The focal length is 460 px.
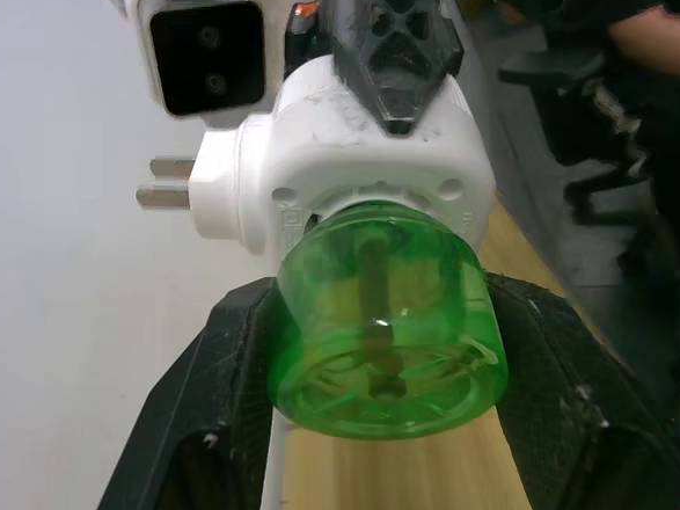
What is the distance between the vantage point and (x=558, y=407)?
6.3 centimetres

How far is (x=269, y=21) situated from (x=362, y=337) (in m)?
0.132

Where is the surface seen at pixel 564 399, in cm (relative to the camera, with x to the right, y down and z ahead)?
(3.0, 2.0, 6.2)

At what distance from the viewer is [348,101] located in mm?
98

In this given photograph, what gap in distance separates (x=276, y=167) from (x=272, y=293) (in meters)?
0.027

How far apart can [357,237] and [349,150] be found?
0.78 inches

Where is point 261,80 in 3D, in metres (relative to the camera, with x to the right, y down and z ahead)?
(-0.029, -0.064, 0.167)

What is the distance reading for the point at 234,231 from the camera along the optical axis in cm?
11.1

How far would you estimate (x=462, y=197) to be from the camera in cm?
9.5

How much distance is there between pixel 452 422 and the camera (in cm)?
8.5

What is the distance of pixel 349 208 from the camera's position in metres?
0.089

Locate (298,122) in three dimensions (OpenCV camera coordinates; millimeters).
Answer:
(-9, -28, 97)

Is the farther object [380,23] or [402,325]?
[380,23]

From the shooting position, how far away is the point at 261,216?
10.4 centimetres

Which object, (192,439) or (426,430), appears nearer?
(192,439)

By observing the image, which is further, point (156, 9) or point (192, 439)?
point (156, 9)

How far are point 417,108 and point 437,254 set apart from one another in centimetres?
3.3

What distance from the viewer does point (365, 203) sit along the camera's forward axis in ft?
0.289

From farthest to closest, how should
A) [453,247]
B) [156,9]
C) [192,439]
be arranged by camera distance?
1. [156,9]
2. [453,247]
3. [192,439]

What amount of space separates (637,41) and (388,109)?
966 mm

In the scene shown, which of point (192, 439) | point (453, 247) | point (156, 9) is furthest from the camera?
point (156, 9)

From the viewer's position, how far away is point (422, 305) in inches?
2.87
